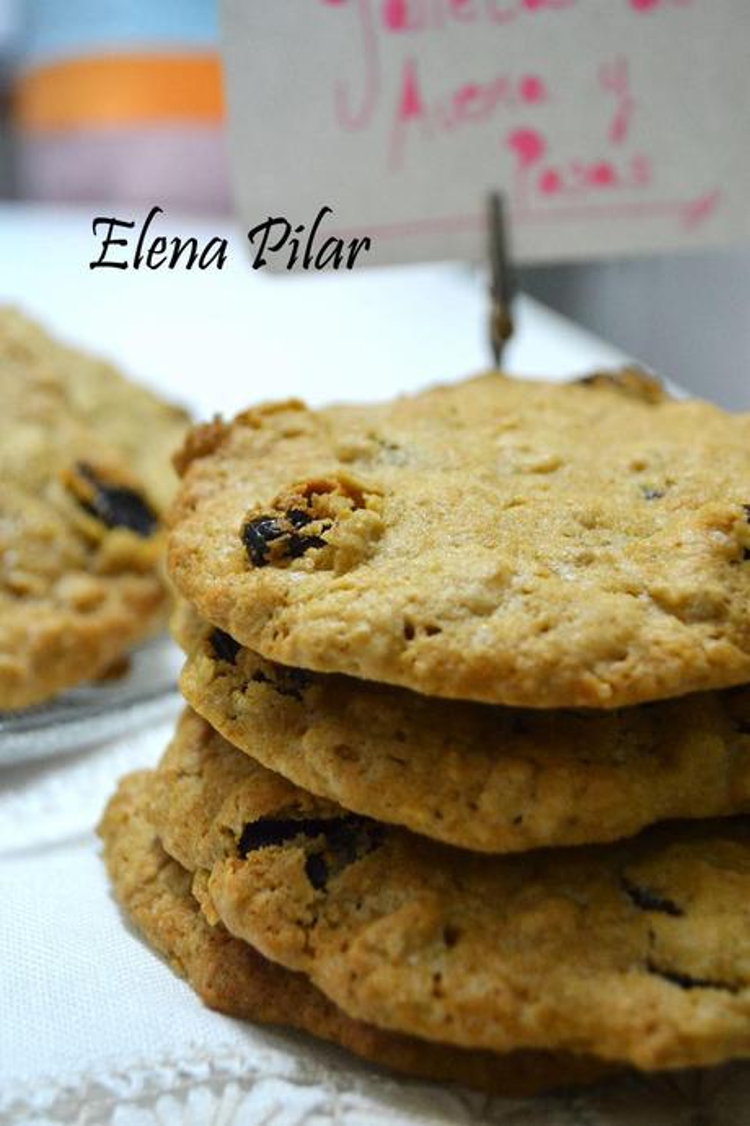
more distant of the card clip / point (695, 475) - the card clip
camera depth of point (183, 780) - 241mm
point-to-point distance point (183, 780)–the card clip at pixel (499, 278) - 104mm
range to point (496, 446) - 250mm
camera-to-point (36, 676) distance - 282mm
